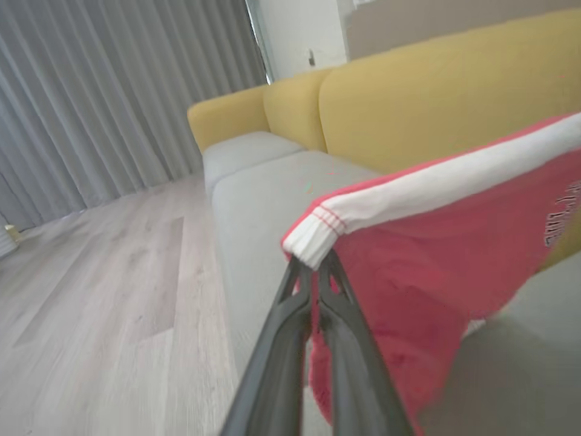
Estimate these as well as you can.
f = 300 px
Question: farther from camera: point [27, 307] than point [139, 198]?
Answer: no

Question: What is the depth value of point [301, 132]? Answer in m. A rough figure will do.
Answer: approximately 1.7 m

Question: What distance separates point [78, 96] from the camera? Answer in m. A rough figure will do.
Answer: approximately 3.0 m

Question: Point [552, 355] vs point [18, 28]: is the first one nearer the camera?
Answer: yes

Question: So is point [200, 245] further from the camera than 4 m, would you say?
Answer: no

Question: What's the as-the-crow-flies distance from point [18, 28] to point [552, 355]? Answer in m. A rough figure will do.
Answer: approximately 4.0 m

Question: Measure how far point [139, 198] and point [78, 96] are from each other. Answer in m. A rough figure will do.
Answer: approximately 1.1 m

